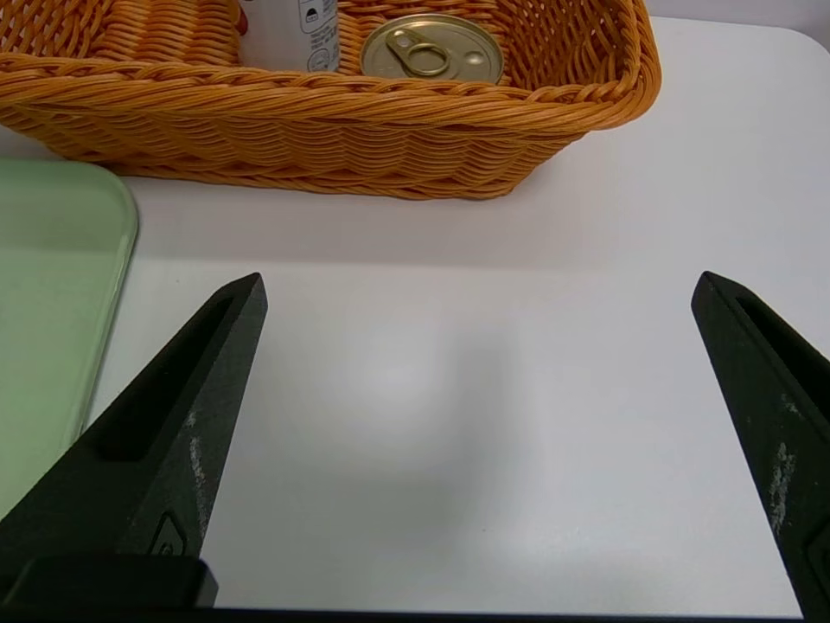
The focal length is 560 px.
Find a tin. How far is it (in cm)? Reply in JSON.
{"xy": [430, 46], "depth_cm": 26.9}
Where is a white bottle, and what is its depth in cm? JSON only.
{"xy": [291, 40], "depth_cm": 25.8}
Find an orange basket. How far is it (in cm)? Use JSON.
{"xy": [111, 76], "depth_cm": 18.7}
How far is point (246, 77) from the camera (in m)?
0.192
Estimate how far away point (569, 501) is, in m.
0.223
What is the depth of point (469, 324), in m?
0.261
